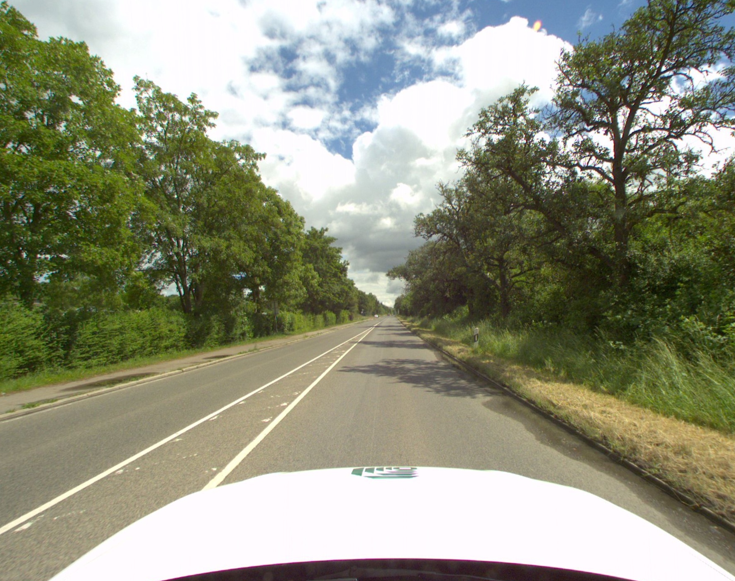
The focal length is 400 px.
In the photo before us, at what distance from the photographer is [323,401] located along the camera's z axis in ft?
23.5

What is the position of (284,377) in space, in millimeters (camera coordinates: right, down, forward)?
(-2080, 2208, 10191)

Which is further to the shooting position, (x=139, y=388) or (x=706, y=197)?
(x=139, y=388)

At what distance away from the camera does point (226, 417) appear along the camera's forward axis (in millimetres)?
6195

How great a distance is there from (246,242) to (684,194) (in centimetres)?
2355

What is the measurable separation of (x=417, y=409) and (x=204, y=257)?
18.1 metres

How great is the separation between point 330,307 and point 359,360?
6130 cm

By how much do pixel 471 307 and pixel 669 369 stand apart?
82.1 feet

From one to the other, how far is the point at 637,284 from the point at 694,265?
1.24m

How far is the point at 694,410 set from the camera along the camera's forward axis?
5412 millimetres

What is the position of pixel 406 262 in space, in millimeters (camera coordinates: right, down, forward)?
(5205, -3532, 53650)

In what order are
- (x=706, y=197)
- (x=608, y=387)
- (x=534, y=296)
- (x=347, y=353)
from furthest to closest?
1. (x=534, y=296)
2. (x=347, y=353)
3. (x=706, y=197)
4. (x=608, y=387)

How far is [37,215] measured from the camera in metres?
14.9

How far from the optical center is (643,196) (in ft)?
29.1

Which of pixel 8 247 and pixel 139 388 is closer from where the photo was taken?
pixel 139 388

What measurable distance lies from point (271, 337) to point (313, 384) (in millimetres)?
23014

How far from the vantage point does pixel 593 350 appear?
374 inches

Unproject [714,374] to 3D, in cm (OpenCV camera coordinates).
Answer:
(509, 122, 569)

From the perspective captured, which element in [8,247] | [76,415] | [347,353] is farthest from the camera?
[347,353]

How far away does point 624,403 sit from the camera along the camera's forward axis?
5.93 metres

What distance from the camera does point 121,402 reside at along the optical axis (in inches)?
327

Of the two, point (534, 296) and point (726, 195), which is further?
point (534, 296)

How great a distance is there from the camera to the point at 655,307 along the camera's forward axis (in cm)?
976
